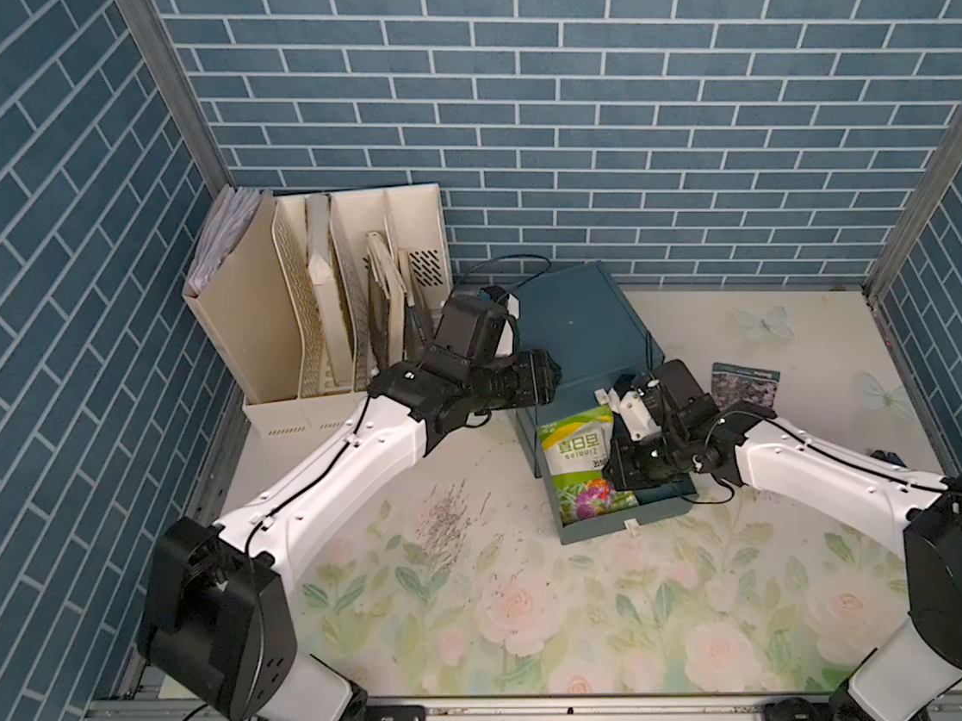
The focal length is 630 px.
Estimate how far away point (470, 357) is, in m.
0.643
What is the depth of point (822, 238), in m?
1.187
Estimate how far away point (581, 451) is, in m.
0.895
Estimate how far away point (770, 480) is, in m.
0.600
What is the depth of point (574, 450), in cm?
89.6
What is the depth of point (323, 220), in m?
0.951
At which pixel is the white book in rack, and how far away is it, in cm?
(322, 265), 88.9 cm
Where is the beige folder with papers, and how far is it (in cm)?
(239, 276), 84.7 cm
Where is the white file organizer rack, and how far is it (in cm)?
(377, 278), 95.9 cm
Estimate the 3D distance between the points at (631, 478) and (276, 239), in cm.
62.5
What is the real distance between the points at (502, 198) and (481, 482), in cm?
48.9
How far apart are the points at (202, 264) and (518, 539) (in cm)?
57.2
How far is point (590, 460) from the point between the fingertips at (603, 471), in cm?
2.4
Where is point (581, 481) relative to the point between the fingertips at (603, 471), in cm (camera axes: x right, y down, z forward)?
-3.0, 1.1, -0.9
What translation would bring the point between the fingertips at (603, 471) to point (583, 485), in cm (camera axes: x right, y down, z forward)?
-2.8, 1.8, -0.6
